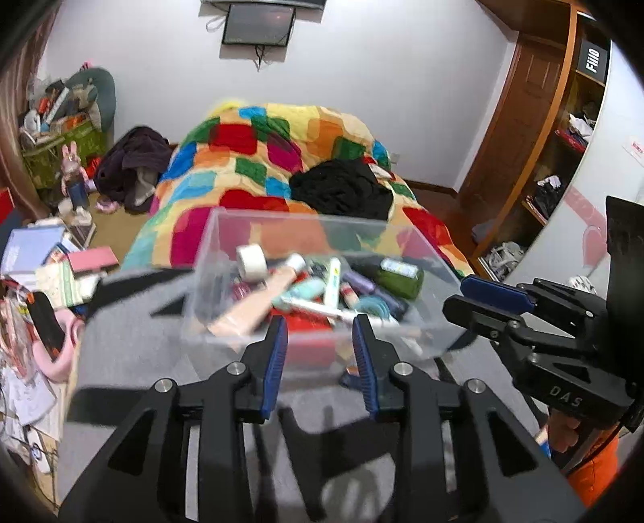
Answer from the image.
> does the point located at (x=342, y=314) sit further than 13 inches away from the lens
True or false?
false
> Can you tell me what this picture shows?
A gripper's open jaws face a clear plastic bin of assorted tubes and bottles on a grey and black patterned surface, in a cluttered bedroom with a colourful patchwork cover behind.
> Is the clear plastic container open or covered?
It is open at the top, with no lid on it.
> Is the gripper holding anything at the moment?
No, its jaws are apart with nothing held between them.
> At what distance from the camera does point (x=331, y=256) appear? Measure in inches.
12
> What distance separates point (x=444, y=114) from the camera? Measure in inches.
66
